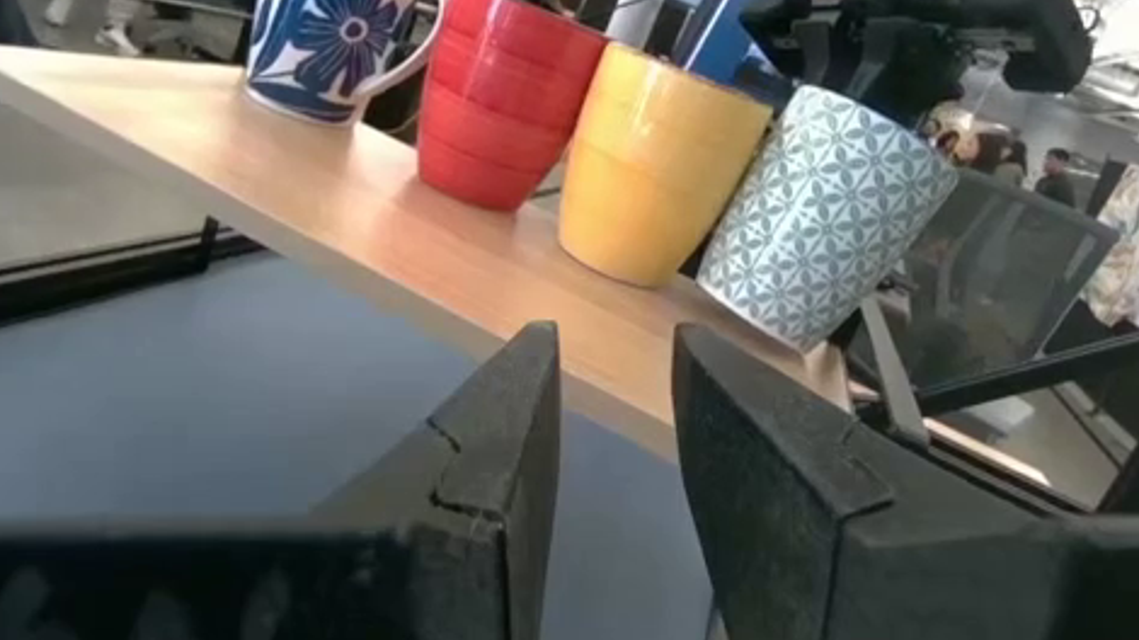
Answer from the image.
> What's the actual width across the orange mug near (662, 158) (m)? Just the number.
0.078
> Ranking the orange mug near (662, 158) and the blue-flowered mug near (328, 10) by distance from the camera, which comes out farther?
blue-flowered mug
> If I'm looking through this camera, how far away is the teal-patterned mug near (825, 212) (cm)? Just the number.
33.2
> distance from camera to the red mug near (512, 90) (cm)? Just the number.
38.3
